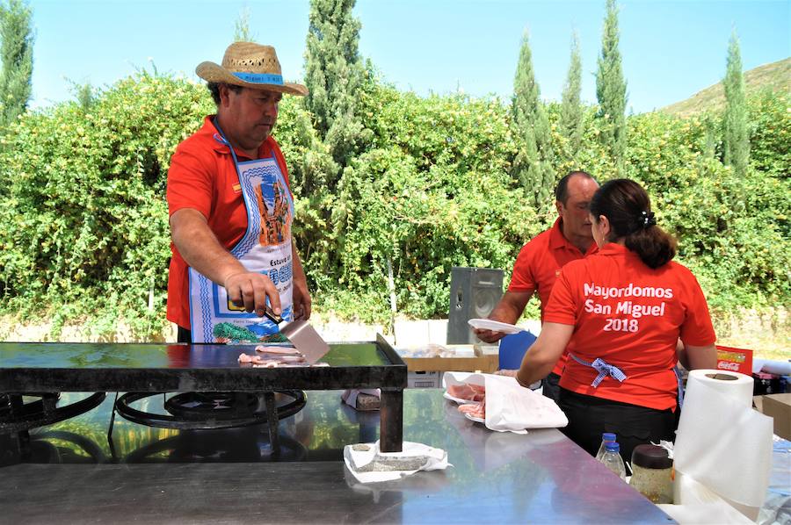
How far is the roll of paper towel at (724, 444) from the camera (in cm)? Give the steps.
Opposite edges: (745, 375), (746, 516)
Physical span ≈ 31.2 cm
Span in pixels = √((746 − 745)² + (516 − 375)²) = 141 px
Focal length ≈ 670 px
Depth = focal length × physical span ÷ span in pixels = 670 × 31.2 ÷ 141 = 148.3 cm
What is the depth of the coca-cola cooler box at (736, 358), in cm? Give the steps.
Opposite edges: (717, 358), (752, 363)
Physical span ≈ 16.6 cm
Span in pixels = √((752 − 717)² + (363 − 358)²) = 35 px
Depth = focal length × physical span ÷ span in pixels = 670 × 16.6 ÷ 35 = 317.8 cm
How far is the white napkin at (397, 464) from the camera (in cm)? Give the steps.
Opposite edges: (345, 466), (447, 452)
Physical span ≈ 22.7 cm
Span in pixels = √((447 − 345)² + (466 − 452)²) = 103 px
Depth = focal length × physical span ÷ span in pixels = 670 × 22.7 ÷ 103 = 147.7 cm
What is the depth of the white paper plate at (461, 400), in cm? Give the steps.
Opposite edges: (443, 392), (475, 403)
Physical span ≈ 10.2 cm
Span in pixels = √((475 − 443)² + (403 − 392)²) = 34 px
Depth = focal length × physical span ÷ span in pixels = 670 × 10.2 ÷ 34 = 201.0 cm
